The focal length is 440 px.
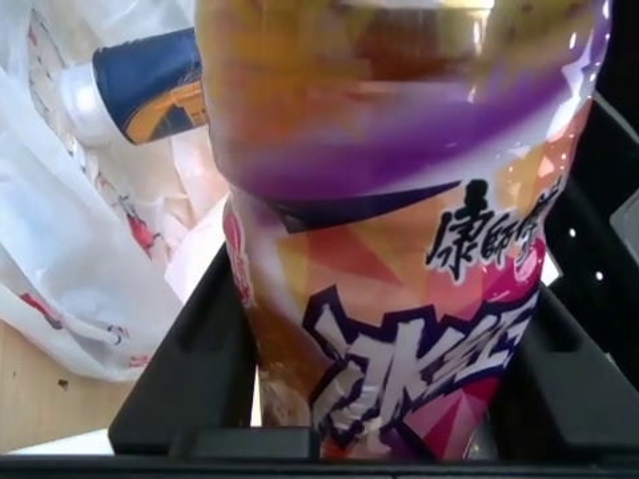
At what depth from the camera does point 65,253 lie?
161 mm

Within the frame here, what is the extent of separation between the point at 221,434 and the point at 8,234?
12.1 centimetres

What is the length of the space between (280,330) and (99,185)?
23.7 cm

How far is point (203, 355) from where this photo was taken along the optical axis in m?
0.080

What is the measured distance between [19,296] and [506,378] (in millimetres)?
153

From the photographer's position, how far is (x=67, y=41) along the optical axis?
0.270 m

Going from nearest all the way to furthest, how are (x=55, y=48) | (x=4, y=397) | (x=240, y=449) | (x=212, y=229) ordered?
(x=240, y=449)
(x=4, y=397)
(x=55, y=48)
(x=212, y=229)

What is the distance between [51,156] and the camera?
0.150 m

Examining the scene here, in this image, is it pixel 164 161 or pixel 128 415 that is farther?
pixel 164 161

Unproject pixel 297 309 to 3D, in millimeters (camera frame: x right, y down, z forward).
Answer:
(-4, 11, 72)

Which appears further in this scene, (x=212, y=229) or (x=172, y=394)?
(x=212, y=229)

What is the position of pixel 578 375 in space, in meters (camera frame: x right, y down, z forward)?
(0.044, 0.023, 0.072)

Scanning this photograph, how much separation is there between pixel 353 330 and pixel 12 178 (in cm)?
13.1

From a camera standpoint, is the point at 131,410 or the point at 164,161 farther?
the point at 164,161

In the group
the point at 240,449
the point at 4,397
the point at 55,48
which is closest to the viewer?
the point at 240,449

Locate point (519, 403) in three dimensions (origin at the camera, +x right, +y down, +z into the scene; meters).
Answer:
(0.036, 0.029, 0.077)

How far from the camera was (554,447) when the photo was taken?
0.065 metres

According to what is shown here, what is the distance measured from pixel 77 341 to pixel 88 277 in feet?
0.081

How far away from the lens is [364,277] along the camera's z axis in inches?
2.58

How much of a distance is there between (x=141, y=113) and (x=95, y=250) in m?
0.112

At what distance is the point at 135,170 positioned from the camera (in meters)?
0.326

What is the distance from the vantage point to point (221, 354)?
0.080m

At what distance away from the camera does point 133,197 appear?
12.64 inches
